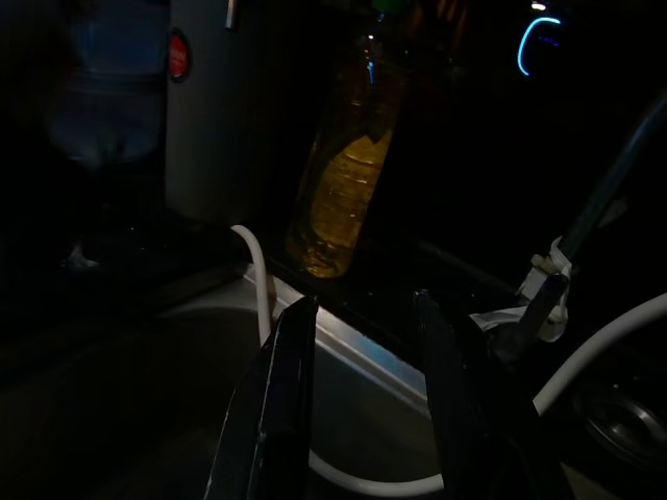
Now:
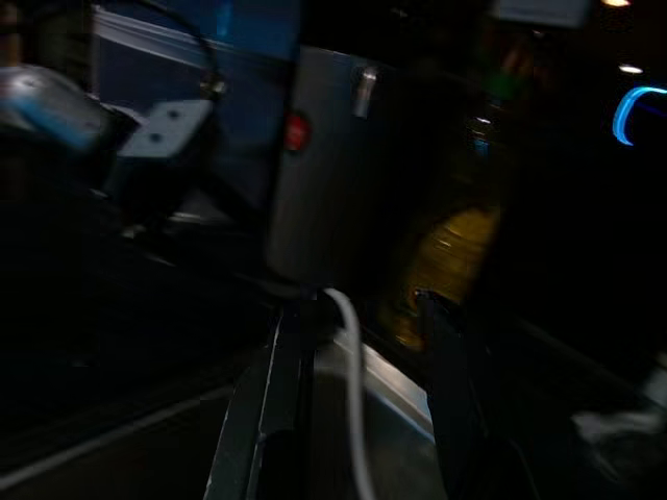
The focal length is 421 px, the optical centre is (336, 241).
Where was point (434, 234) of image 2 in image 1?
[334, 162]
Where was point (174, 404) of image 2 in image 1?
[67, 355]
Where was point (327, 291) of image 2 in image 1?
[234, 228]
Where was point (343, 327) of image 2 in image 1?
[251, 262]
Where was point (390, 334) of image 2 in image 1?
[298, 265]
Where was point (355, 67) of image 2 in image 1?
out of view
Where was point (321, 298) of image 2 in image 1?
[228, 236]
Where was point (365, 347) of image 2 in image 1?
[273, 278]
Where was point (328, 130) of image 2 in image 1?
[212, 53]
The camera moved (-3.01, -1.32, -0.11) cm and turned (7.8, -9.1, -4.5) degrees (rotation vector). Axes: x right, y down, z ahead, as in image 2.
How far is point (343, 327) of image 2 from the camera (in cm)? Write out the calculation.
In image 1: (251, 262)
Lens distortion: small
Without the rotation = (251, 262) rotated by (-7.8, 9.1, 4.5) degrees = (315, 315)
Shift in x = 315 - 343 = -28 px
Pixels from centre = 315 - 336 = -21 px
Depth = (focal length * move right - pixels from centre * move ahead) / shift = (421 * (-3.01) - (-21) * (-0.11)) / (-28) = (-1267.21 - 2.31) / (-28) = -1269.52 / (-28) = 45.3 cm
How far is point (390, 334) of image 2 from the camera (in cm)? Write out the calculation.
In image 1: (298, 265)
Lens distortion: small
Without the rotation = (298, 265) rotated by (-7.8, 9.1, 4.5) degrees = (361, 323)
Shift in x = 361 - 390 = -29 px
Pixels from centre = 361 - 336 = 25 px
Depth = (focal length * move right - pixels from centre * move ahead) / shift = (421 * (-3.01) - 25 * (-0.11)) / (-29) = (-1267.21 - (-2.75)) / (-29) = -1264.46 / (-29) = 43.6 cm
